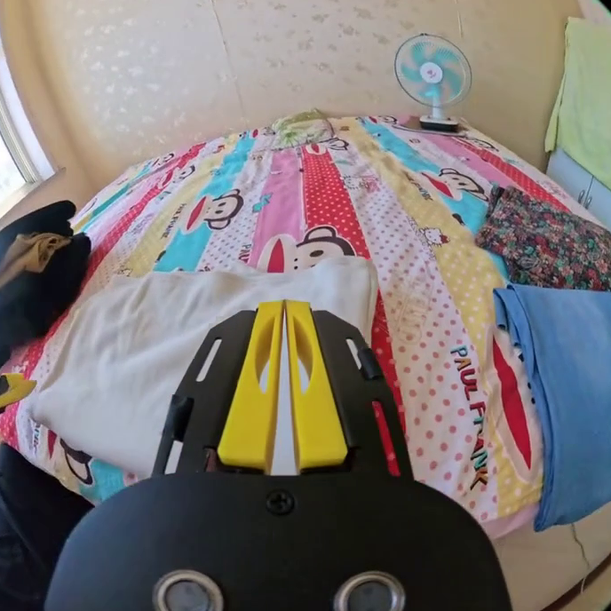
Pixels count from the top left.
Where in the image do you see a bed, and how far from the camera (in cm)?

(x=422, y=249), 42.3 centimeters

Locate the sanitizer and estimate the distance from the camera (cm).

No sanitizer in view, so I can't say.

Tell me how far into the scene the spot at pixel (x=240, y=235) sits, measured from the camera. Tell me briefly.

53.3 centimeters from the camera.

